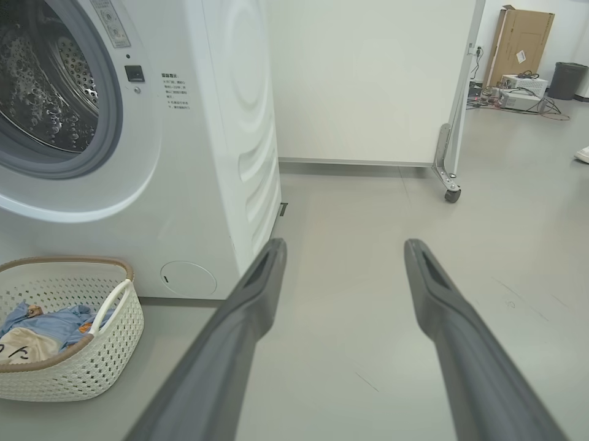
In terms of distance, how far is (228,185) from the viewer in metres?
0.541

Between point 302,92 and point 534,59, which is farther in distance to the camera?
point 534,59

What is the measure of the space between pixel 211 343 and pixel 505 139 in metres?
1.996

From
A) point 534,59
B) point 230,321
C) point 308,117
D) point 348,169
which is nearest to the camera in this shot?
point 230,321

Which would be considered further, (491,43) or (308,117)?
(491,43)

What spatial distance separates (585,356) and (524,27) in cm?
302.9

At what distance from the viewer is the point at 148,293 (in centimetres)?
67.9

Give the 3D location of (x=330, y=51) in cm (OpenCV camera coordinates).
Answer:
(11.4, -53.2, 96.7)

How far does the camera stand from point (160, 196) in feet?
1.750

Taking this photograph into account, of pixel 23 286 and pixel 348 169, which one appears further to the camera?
pixel 348 169

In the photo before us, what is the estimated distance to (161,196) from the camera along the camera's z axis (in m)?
0.533

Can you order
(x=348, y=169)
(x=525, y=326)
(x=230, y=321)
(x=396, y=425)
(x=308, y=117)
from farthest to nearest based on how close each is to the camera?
(x=348, y=169) > (x=308, y=117) > (x=525, y=326) > (x=396, y=425) > (x=230, y=321)

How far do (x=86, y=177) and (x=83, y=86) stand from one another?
346 mm

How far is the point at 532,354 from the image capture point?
1.691ft

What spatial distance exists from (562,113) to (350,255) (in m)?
2.450

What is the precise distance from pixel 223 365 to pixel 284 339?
57.3 cm

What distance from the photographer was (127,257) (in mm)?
619

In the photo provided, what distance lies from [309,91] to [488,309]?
856 millimetres

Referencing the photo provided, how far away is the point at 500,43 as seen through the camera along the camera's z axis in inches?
97.64

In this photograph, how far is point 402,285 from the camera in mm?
700

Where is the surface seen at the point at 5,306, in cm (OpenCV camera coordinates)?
(-56.1, 16.9, 61.7)

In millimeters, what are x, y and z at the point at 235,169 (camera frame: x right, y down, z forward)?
(-108, -93, 579)

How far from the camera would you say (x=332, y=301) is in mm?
677
